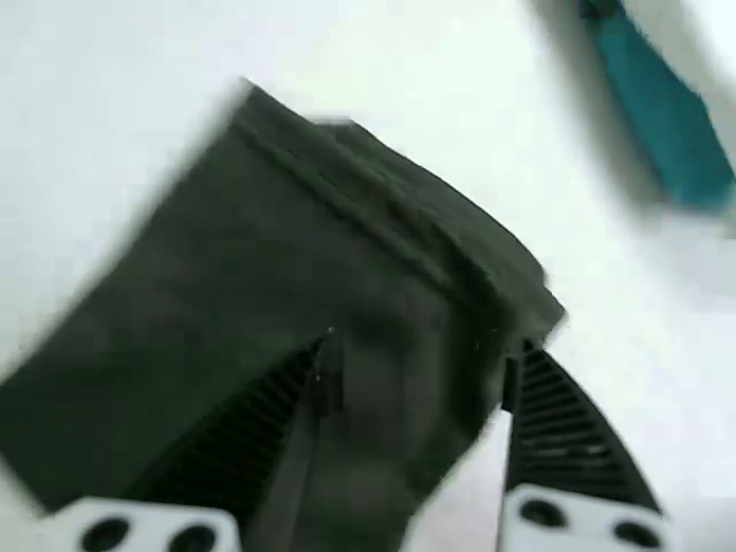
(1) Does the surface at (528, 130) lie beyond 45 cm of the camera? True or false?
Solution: false
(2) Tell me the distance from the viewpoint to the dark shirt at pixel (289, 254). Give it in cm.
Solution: Looks like 19.0 cm.
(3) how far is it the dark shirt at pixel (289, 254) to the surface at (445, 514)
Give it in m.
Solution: ~0.108 m
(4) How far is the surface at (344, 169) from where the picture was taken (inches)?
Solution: Close to 7.4 in.
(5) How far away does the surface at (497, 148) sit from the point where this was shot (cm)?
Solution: Maybe 18.7 cm.
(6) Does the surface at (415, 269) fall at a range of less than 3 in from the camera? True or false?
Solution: false
